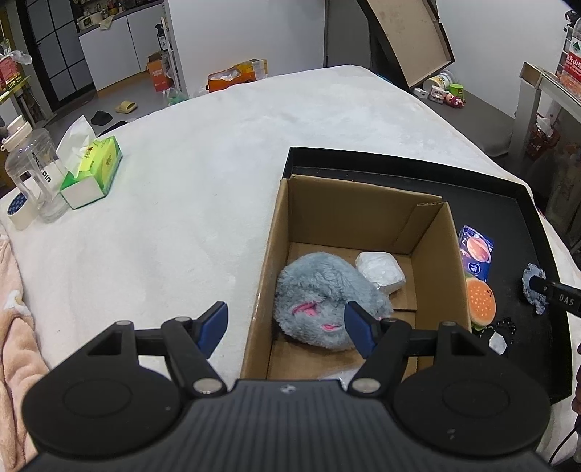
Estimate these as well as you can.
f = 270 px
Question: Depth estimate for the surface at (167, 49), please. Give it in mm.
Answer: 1239

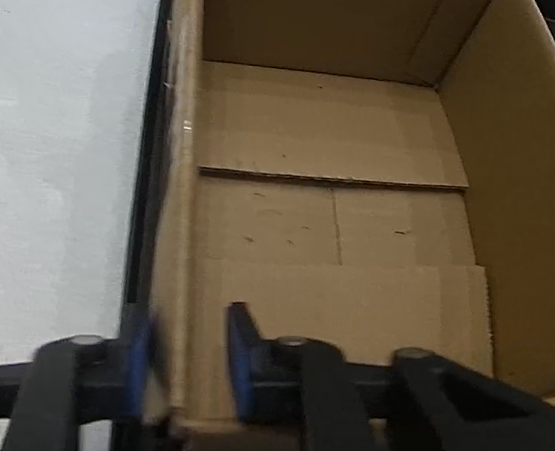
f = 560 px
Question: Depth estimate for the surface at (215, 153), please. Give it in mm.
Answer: 249

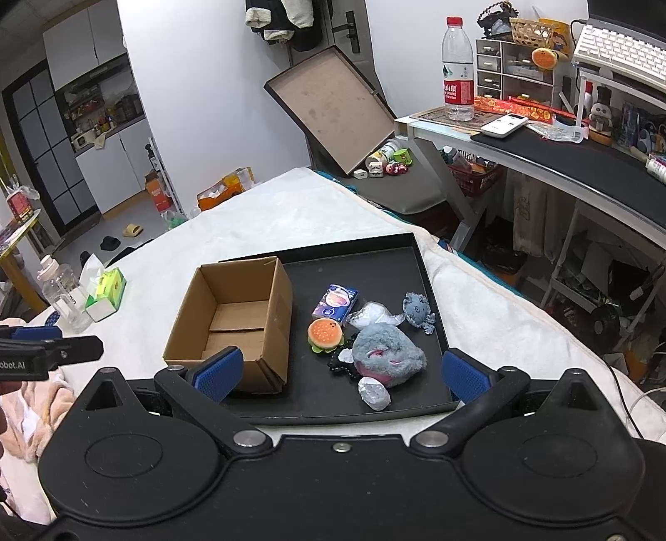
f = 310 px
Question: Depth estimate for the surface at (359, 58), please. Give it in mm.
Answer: 1122

